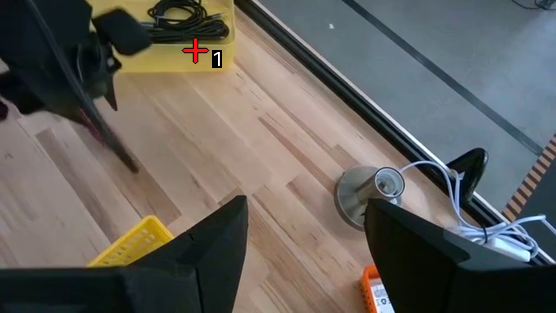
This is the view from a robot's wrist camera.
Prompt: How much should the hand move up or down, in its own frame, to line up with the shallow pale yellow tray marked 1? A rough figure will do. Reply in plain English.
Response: About 2 in up.

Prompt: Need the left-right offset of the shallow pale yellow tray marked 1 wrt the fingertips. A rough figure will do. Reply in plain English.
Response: 6 in left to line up with the shallow pale yellow tray marked 1.

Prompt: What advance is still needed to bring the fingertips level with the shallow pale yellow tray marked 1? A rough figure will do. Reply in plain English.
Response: Something like 15 in.

